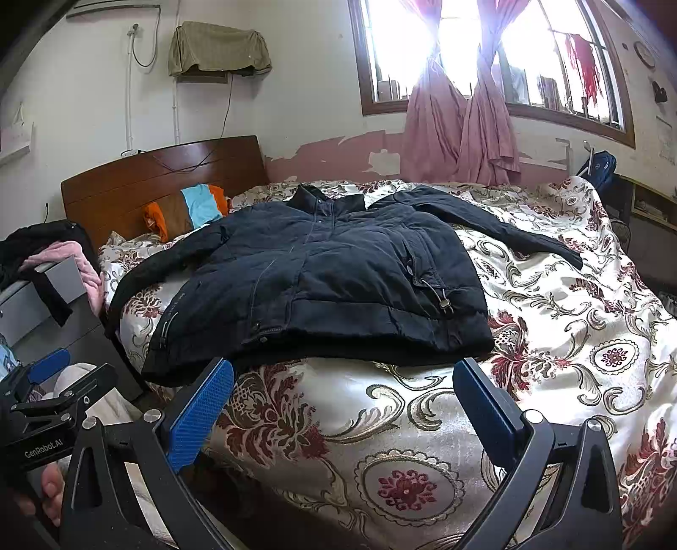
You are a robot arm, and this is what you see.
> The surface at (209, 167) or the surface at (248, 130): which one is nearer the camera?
the surface at (209, 167)
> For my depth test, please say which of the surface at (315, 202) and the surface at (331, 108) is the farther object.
the surface at (331, 108)
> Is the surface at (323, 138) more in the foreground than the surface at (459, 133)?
no
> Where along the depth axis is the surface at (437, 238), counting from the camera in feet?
about 1.3 feet
